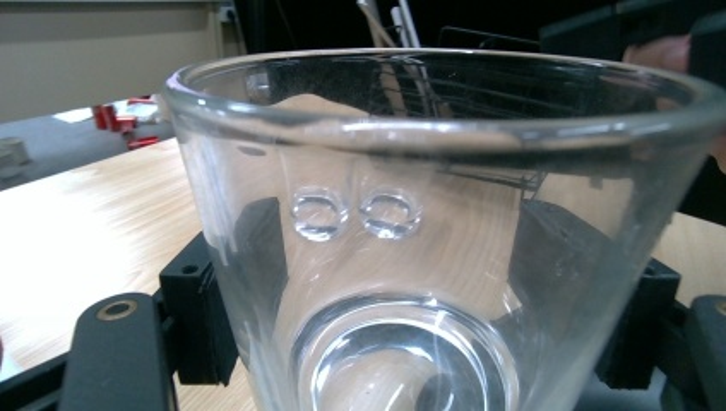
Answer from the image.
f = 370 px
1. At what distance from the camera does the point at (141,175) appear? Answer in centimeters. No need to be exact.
37 cm
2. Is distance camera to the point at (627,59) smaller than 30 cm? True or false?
true
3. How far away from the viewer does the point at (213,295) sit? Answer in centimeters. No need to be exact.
7 cm
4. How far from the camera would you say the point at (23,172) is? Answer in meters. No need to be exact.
1.56 m
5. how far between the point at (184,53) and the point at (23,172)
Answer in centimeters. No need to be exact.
84 cm
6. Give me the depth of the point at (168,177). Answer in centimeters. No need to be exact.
37 cm
